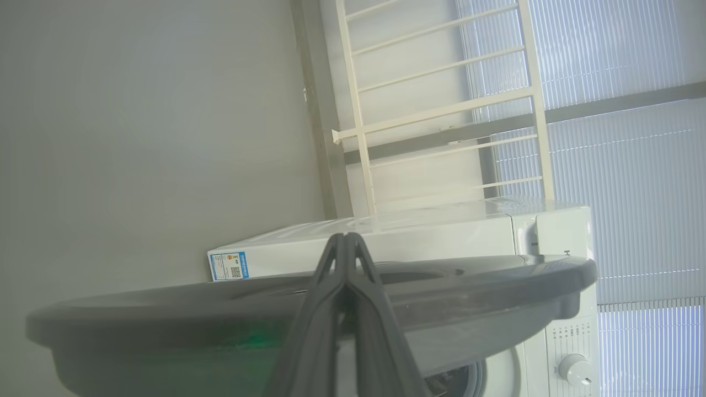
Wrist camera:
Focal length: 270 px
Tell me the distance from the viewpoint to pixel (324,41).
Approximately 134 centimeters.
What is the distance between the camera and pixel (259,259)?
Approximately 60 centimeters.
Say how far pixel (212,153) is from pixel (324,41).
Approximately 94 centimeters.
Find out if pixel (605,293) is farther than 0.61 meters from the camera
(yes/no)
Yes.
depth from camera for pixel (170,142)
Approximately 60 centimeters.
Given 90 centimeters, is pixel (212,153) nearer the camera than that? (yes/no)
Yes.
